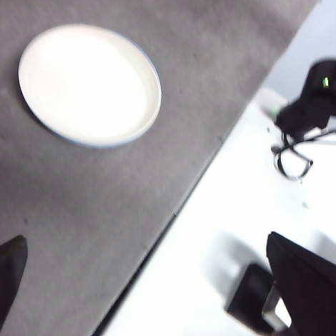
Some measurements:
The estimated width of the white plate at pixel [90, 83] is 0.206 meters.
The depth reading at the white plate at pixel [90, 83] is 0.498 meters.
